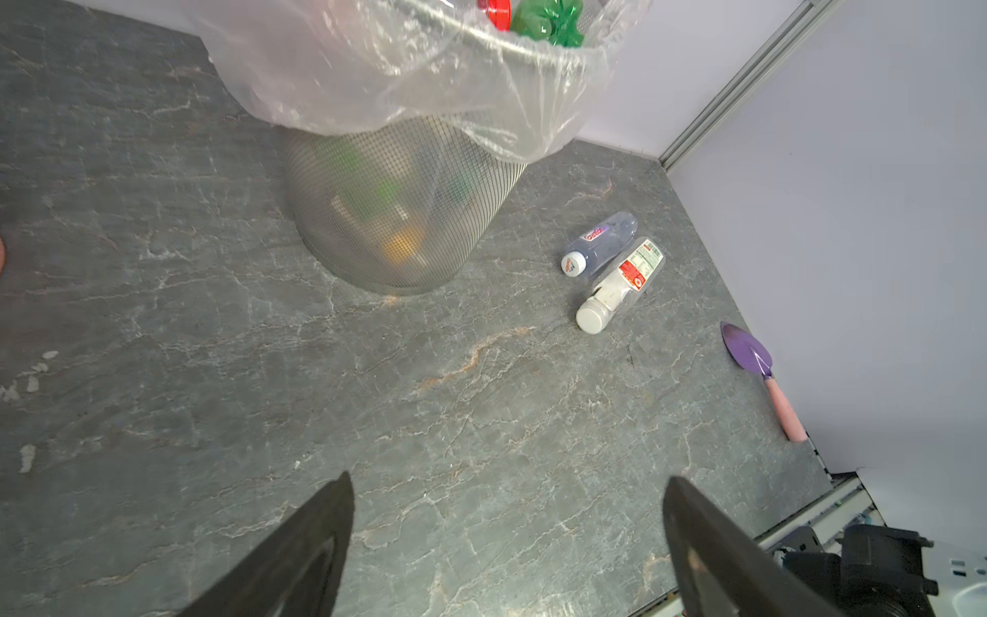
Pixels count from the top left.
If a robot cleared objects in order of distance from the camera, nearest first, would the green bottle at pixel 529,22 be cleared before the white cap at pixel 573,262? yes
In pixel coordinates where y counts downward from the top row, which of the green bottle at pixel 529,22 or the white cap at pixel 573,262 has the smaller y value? the green bottle
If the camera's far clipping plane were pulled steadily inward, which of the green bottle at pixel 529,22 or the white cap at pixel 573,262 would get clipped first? the white cap
